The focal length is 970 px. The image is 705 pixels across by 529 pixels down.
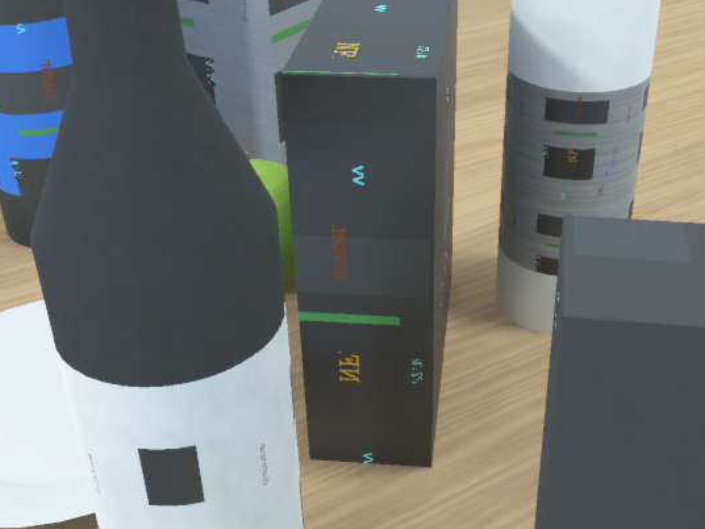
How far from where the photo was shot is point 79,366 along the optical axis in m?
0.301

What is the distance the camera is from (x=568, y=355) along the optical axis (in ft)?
0.926

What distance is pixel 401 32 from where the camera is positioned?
41.1cm

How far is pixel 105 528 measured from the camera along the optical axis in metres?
0.345

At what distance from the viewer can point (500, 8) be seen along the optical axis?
42.94 inches

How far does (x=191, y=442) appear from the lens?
309mm

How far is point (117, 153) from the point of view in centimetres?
27.1

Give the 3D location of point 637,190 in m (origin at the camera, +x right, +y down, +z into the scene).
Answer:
(0.211, -0.055, 0.710)

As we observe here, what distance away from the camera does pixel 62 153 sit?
0.919 ft

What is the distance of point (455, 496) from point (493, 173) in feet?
1.124

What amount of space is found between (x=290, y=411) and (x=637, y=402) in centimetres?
12.1

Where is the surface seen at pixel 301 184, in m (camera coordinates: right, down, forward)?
(-0.021, -0.033, 0.399)

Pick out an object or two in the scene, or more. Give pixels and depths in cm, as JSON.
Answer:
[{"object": "box", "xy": [374, 204], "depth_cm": 39.9}, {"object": "bottle", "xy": [163, 294], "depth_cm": 27.9}]
